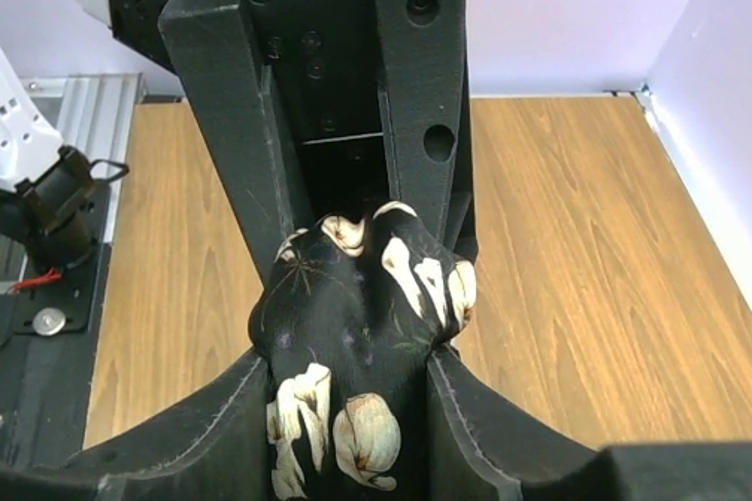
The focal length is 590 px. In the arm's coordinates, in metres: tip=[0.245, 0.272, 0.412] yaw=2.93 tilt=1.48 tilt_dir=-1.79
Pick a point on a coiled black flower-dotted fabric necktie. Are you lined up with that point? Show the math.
Coiled black flower-dotted fabric necktie: at (360, 300)
Spot straight below the gripper: (351, 347)
Error right in the image ≈ 0.001 m
Error up in the image ≈ 0.001 m
Image right, in the arm's axes = (cos(yaw), sin(yaw)) = (cos(2.93), sin(2.93)) = (-0.978, 0.210)
Image up, in the arm's axes = (-sin(yaw), cos(yaw)) = (-0.210, -0.978)
Move = error right × image right + error up × image up = 0.001 × (-0.978, 0.210) + 0.001 × (-0.210, -0.978) = (-0.001, -0.001) m
Target = tip + move = (0.245, 0.272) + (-0.001, -0.001) = (0.244, 0.271) m
Distance to move = √((-0.001)² + (-0.001)²) = 0.001 m
Lined up (within 0.02 m)? 0.001 < 0.02, so yes
